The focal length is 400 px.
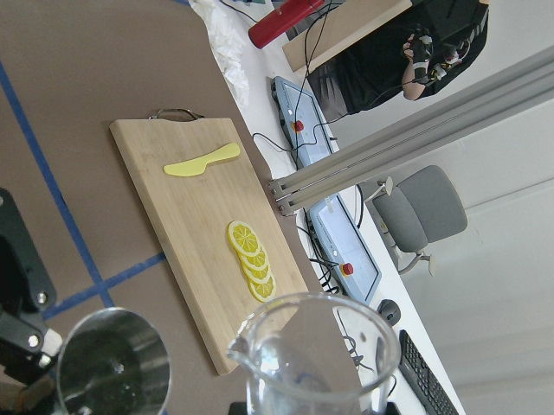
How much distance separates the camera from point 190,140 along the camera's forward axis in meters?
0.569

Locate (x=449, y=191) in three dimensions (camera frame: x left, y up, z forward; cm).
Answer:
(-94.4, 8.1, 220.3)

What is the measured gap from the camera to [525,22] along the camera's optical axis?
2.040 metres

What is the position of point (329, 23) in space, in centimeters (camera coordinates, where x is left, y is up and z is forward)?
(-15.7, 55.9, 122.4)

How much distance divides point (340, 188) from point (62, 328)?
0.439 m

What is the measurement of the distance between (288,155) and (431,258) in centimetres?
156.4

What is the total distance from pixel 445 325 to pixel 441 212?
84.4 centimetres

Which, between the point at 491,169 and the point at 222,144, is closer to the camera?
the point at 222,144

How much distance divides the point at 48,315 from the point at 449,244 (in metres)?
2.473

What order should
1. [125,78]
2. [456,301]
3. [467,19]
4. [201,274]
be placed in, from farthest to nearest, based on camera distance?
[456,301] > [467,19] > [125,78] > [201,274]

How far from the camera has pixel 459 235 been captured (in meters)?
2.434

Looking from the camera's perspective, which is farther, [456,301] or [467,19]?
[456,301]

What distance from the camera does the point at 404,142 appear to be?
592 millimetres

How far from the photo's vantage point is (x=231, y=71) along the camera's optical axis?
3.059 ft

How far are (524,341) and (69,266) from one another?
268.9 centimetres

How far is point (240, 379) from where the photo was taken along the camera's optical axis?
0.503m

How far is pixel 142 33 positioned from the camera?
60.2cm

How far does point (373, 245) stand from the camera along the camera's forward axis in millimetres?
1293

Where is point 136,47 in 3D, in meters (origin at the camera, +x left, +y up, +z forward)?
(0.205, 0.229, 0.579)

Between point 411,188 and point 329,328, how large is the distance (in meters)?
2.245

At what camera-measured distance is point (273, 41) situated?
1258 millimetres

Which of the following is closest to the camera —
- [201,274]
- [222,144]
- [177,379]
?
[177,379]

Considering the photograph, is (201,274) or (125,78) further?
(125,78)
